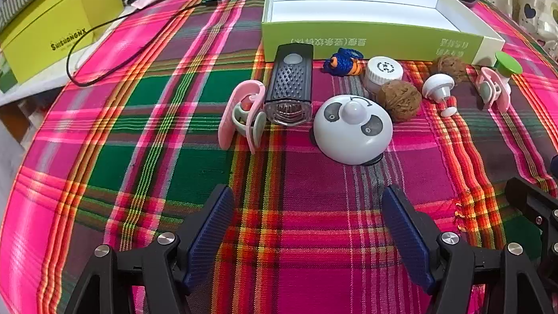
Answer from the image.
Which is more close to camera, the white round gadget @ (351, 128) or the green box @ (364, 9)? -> The white round gadget
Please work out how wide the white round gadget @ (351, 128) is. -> Approx. 1.7 in
